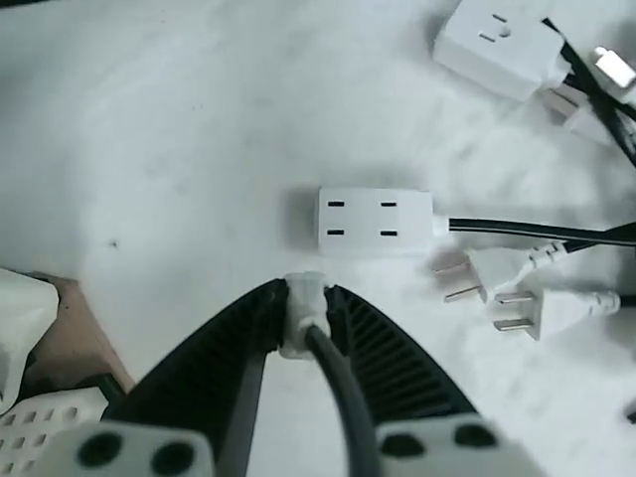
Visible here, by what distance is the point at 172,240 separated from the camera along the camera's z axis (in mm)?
211

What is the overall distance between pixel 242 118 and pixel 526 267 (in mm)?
145

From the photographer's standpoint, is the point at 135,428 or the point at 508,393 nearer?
the point at 135,428

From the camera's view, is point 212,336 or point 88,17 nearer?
point 212,336

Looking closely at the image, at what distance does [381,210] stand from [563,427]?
4.66 inches

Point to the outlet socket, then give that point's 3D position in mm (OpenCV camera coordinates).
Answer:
(375, 222), at (26, -4, 185)

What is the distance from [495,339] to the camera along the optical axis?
0.195 metres

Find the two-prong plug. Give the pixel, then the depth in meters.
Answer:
(299,316), 0.119 meters

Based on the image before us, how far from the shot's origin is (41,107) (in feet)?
0.746

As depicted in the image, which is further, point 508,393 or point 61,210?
point 61,210

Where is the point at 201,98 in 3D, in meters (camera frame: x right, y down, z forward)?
(-0.055, -0.066, 0.225)

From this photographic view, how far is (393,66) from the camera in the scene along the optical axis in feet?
0.727

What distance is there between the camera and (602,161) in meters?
0.205

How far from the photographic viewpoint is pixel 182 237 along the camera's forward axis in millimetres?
211

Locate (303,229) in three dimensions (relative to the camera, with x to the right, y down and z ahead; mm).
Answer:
(-4, -1, 208)

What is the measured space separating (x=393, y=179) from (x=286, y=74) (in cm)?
7.5

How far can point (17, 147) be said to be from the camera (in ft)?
0.735

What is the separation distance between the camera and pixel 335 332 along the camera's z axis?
0.386 feet

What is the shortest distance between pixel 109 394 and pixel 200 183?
10.2 centimetres
